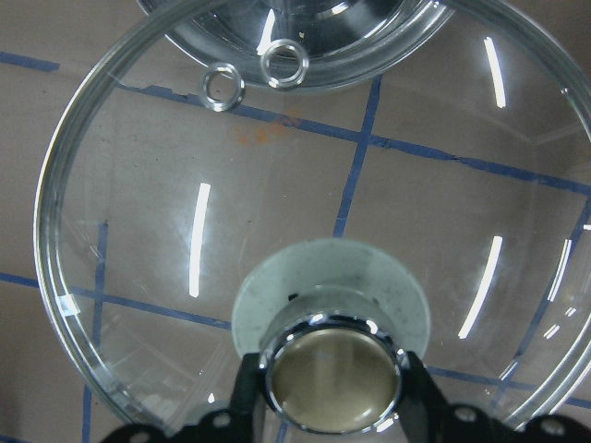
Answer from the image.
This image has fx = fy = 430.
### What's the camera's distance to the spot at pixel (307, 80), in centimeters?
28.1 cm.

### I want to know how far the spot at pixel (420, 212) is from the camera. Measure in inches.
17.0 in.

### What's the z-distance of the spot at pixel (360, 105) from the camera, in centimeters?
40.4 cm.

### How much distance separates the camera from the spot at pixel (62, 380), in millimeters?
517 mm.

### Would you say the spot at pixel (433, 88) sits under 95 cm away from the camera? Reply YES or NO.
YES.

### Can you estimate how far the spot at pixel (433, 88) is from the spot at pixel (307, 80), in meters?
0.168 m.

